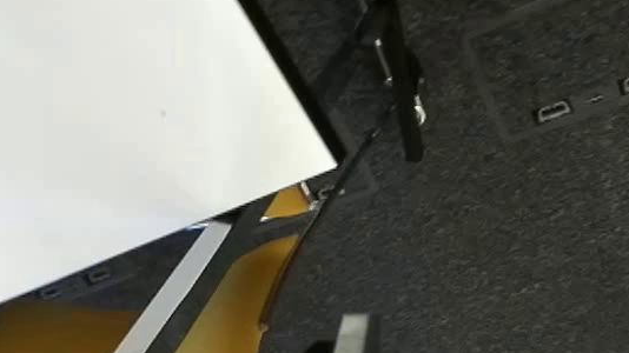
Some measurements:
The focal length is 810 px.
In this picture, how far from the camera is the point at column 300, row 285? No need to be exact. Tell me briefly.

From the viewpoint of this photo, the point at column 300, row 285 is 1.68m away.

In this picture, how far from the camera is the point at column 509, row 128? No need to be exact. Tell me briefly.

From the viewpoint of this photo, the point at column 509, row 128 is 1.37m away.

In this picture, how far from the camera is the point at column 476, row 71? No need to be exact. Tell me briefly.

From the viewpoint of this photo, the point at column 476, row 71 is 1.34m away.

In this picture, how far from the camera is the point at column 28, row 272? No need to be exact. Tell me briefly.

From the viewpoint of this photo, the point at column 28, row 272 is 0.78m away.

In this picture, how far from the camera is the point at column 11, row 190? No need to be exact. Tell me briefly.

From the viewpoint of this photo, the point at column 11, row 190 is 0.73m away.

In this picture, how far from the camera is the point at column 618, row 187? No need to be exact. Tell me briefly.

From the viewpoint of this photo, the point at column 618, row 187 is 1.36m away.

